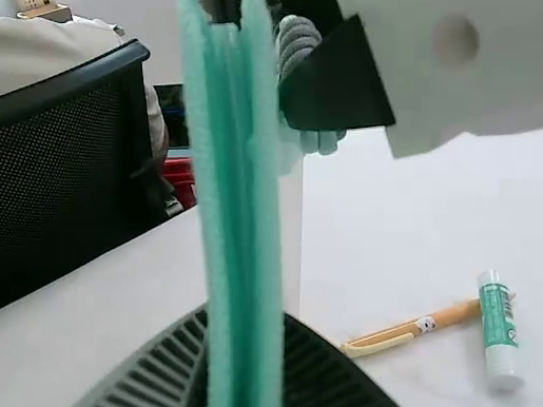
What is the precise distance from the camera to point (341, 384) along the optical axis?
0.091 metres

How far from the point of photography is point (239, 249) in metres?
0.101

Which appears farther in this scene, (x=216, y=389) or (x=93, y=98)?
(x=93, y=98)

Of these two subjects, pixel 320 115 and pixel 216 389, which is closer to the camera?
pixel 216 389

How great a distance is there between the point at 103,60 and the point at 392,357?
43.8 cm

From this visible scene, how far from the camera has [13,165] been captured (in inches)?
19.94

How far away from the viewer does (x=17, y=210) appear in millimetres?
539

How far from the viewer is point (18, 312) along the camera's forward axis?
0.474 meters

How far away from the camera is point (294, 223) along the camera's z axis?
48.9 cm

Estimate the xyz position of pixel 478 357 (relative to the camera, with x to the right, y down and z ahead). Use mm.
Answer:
(140, 104, 323)

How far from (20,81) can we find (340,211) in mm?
364

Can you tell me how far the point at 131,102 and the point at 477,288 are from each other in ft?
1.469

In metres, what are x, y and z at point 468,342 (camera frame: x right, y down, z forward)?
(0.138, 0.097, 0.334)

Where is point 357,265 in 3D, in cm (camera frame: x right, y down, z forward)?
(7.6, 5.4, 42.0)

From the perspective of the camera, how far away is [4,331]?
1.492 ft

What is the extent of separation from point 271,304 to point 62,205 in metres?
0.549

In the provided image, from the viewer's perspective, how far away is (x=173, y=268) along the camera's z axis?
473 millimetres

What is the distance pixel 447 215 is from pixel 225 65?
0.393 meters

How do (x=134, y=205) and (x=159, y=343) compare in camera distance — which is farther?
(x=134, y=205)

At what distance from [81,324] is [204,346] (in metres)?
0.379

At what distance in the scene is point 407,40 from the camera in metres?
0.111

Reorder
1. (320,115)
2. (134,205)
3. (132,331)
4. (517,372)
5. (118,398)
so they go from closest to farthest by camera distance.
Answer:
(118,398) → (320,115) → (517,372) → (132,331) → (134,205)

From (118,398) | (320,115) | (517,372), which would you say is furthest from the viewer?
(517,372)
